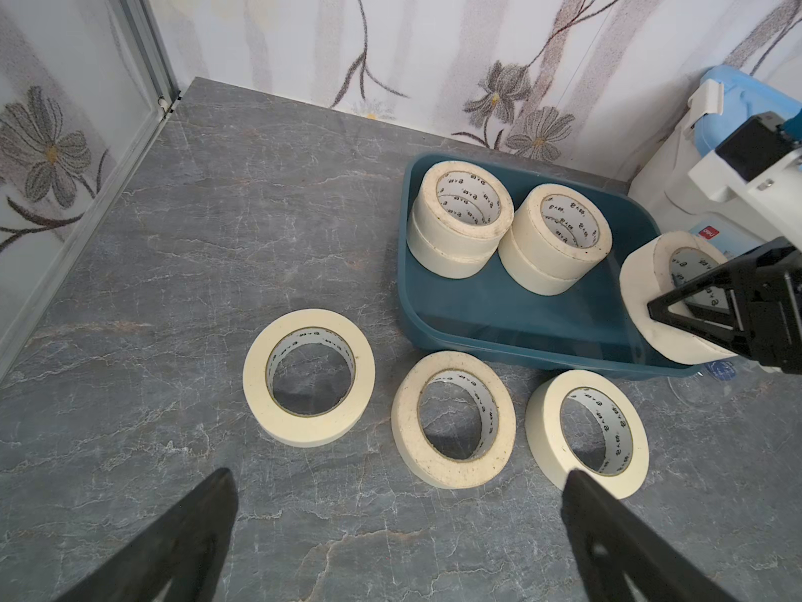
<question>gripper aperture needed for the roll at (x=305, y=327) (mm)?</question>
<answer>The breadth of the roll at (x=305, y=327) is about 115 mm.</answer>
<question>Find the depth of the roll at (x=305, y=327). Give it in mm.</question>
<answer>The depth of the roll at (x=305, y=327) is 323 mm.</answer>
<question>How far into the scene is the tray at (x=479, y=316), counting from the camera (mm)?</question>
<answer>The tray at (x=479, y=316) sits 409 mm from the camera.</answer>
